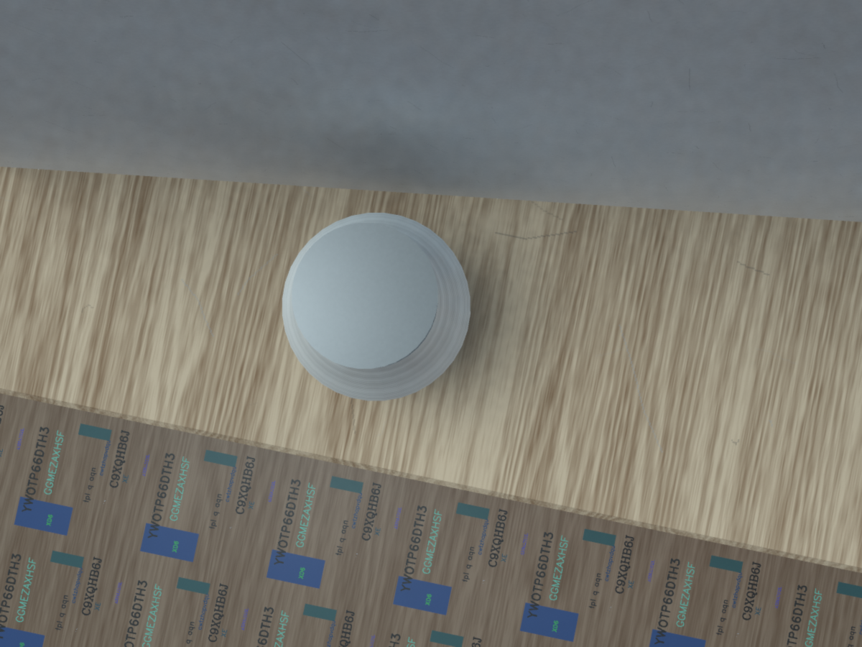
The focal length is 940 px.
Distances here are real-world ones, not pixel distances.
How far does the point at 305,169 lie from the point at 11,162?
0.103 metres

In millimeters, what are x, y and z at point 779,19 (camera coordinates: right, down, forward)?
(54, -48, 147)

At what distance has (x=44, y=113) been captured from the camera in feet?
0.792

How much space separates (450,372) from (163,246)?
4.24 inches

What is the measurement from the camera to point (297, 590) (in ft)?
4.120

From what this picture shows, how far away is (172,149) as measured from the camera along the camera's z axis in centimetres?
27.6

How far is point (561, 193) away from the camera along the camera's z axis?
0.305 meters

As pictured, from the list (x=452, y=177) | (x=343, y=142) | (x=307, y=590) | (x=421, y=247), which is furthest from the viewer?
(x=307, y=590)

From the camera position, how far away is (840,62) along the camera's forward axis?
16.5cm

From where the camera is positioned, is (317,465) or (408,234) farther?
(317,465)

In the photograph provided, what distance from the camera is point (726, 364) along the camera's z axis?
32.1 cm

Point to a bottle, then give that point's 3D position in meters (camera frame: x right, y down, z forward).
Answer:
[376, 306], at (-0.011, -0.003, 0.192)

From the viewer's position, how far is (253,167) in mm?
297

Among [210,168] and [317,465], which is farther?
[317,465]

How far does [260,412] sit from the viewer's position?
32.1 centimetres

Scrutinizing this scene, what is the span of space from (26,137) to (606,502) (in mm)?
216

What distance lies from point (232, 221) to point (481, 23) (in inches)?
7.22

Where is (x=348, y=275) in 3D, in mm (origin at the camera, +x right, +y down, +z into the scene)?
(-17, -10, 193)
